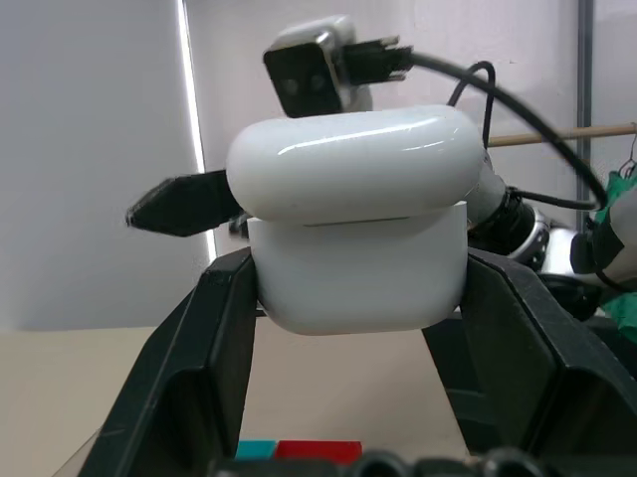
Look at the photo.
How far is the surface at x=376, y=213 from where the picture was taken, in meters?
0.079

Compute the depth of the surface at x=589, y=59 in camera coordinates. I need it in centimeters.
100.9

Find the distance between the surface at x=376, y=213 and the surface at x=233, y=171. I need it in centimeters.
3.0

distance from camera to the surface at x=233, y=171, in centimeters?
7.9

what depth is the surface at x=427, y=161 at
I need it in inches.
2.9

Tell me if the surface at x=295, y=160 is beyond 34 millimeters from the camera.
yes

